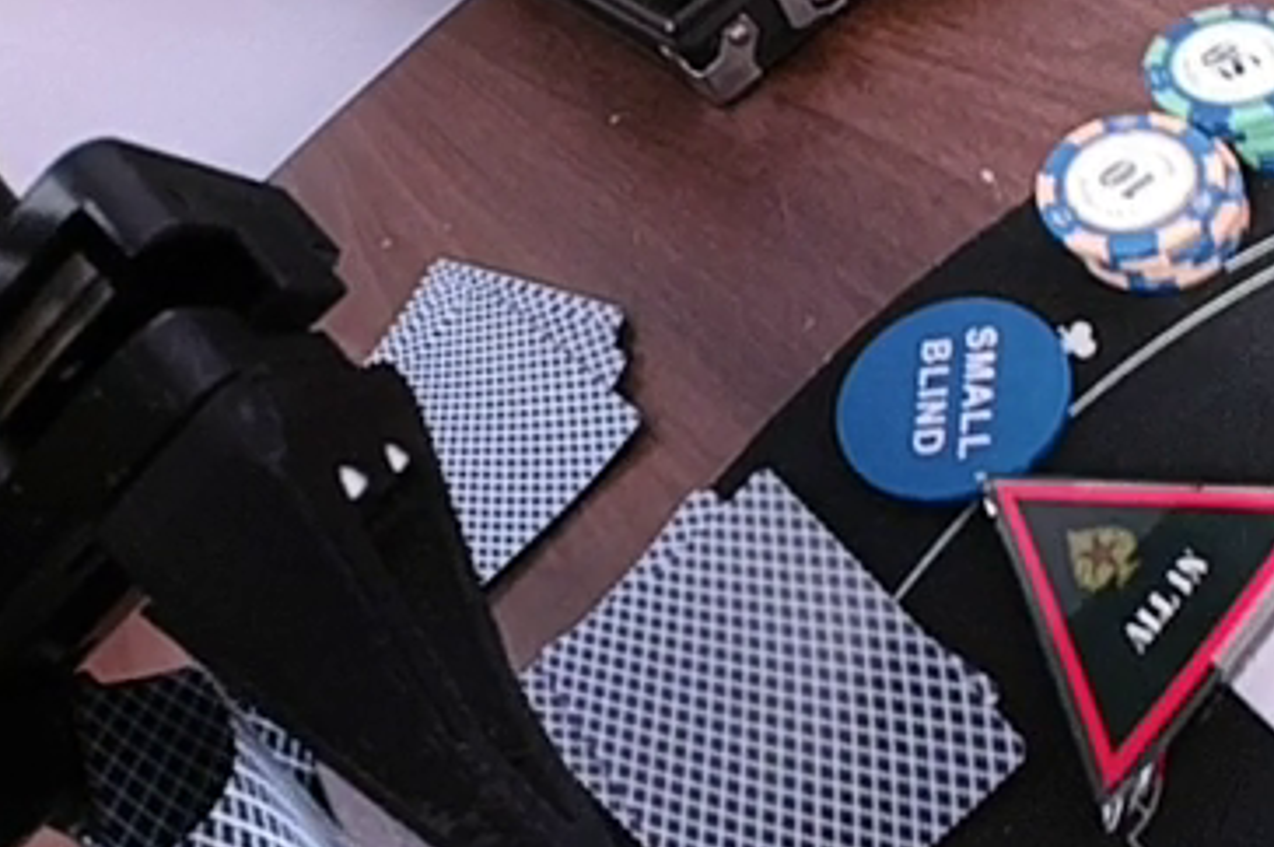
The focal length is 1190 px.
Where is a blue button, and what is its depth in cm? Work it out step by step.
Pixel: (953, 397)
Endpoints: (844, 455), (1060, 347)
Size in pixels = √((1060 - 844)² + (455 - 347)²) = 241 px
True size ≈ 4.9 cm
Depth = focal length · true size / size in pixels = 1190 · 4.9 / 241 = 24.2 cm
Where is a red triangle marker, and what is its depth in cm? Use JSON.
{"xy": [1156, 582], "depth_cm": 17.9}
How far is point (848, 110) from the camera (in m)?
0.297
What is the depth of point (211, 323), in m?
0.107
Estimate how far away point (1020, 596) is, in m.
0.203
